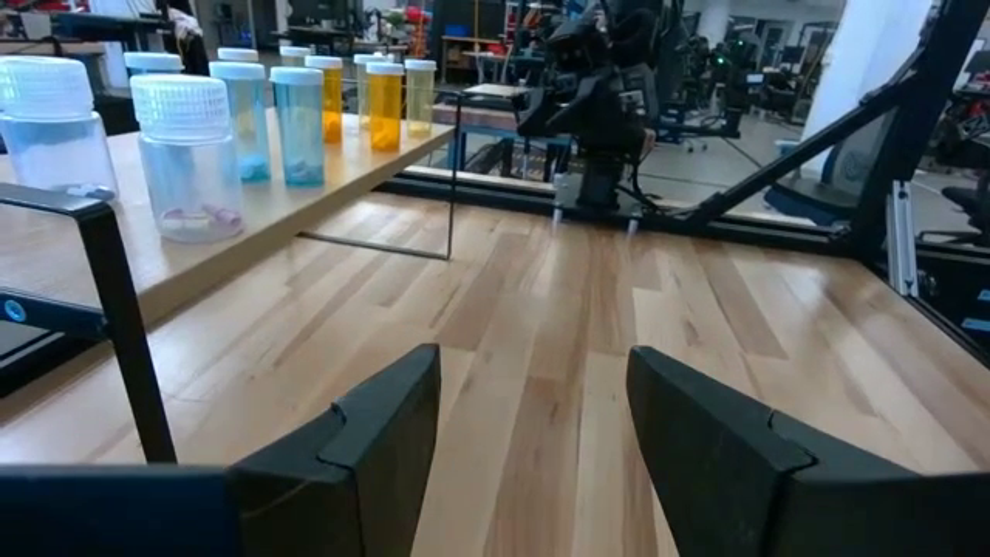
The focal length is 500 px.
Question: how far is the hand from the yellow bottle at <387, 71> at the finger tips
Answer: The gap from the gripper tips to the yellow bottle at <387, 71> is around 31.1 cm.

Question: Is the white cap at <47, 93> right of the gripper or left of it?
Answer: Aligning the TCP with the white cap at <47, 93> requires a shift to the left.

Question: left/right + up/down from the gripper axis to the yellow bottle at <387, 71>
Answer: To line the gripper up with the yellow bottle at <387, 71> in its own frame, it should move 9.0 cm left and 7.5 cm up.

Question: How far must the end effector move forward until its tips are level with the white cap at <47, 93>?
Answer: Along the tool axis, the white cap at <47, 93> sits beyond the tool tip by 11.8 cm.

